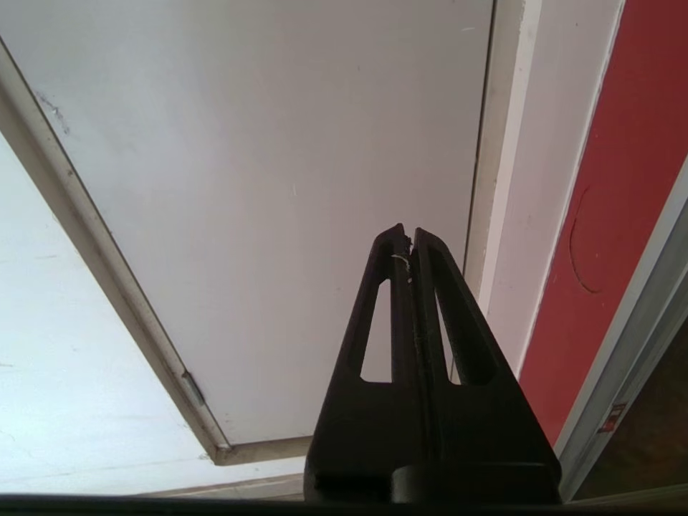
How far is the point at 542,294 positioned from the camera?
27.58 inches

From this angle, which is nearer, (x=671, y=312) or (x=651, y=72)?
(x=651, y=72)

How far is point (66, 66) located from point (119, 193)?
0.500 ft

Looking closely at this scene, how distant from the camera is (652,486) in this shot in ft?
2.776

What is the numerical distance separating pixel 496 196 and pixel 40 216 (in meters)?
0.569

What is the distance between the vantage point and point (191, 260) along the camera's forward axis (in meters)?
0.660

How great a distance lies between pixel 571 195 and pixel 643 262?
0.158m

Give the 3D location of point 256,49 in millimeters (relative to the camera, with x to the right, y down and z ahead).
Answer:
(-91, -214, 481)

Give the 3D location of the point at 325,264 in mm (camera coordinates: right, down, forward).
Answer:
(-28, 9, 684)

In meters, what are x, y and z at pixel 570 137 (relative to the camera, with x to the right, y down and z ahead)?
(0.266, -0.142, 0.533)

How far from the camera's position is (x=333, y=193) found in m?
0.603

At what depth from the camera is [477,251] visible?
2.254ft

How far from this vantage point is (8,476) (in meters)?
0.973

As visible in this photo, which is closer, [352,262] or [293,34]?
[293,34]

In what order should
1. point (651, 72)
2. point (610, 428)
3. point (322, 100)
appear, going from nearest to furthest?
point (651, 72) → point (322, 100) → point (610, 428)

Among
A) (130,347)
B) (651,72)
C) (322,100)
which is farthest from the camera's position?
(130,347)

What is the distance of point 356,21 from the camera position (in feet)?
1.545

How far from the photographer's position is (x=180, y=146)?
54.5 centimetres

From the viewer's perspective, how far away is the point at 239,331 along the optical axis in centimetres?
76.8

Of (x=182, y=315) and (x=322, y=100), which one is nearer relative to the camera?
(x=322, y=100)

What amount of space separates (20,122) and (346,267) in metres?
0.424

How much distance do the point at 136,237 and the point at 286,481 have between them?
739 millimetres

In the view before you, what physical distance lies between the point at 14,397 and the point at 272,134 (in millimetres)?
654
